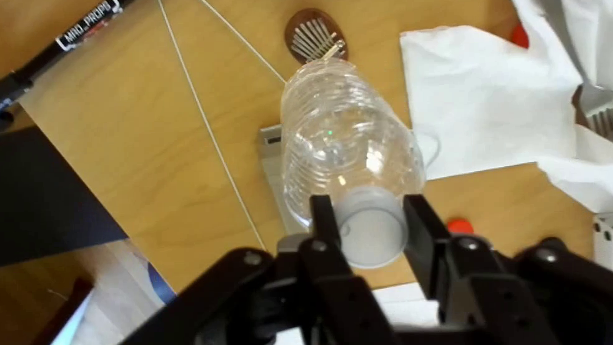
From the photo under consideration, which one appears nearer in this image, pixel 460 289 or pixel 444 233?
pixel 460 289

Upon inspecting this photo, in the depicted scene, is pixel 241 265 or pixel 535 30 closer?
pixel 241 265

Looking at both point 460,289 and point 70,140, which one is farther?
point 70,140

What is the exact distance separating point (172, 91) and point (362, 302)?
434 millimetres

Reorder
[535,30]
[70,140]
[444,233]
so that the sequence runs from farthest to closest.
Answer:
[70,140] → [535,30] → [444,233]

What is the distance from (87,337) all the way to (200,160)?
56.73 inches

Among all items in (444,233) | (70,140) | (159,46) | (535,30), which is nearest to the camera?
(444,233)

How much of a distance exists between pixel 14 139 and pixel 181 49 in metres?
1.136

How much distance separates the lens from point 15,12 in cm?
45.6

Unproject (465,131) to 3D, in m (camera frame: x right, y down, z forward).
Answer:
(0.169, -0.044, 0.497)

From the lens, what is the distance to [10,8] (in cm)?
45.4

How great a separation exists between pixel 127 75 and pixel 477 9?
362mm

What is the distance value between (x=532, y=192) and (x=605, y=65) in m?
0.148

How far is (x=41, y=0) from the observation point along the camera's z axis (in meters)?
0.451

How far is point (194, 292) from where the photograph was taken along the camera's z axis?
0.345 feet

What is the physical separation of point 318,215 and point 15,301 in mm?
1815

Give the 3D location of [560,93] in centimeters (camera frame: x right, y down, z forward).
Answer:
(25.5, -8.0, 47.4)

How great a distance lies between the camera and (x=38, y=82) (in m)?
0.481

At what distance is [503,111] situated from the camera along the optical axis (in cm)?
48.9

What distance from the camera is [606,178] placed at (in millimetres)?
462

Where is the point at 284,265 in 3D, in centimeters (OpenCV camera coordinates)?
(-0.6, 2.6, 12.6)

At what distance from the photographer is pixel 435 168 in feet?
1.684

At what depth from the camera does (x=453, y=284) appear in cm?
12.0
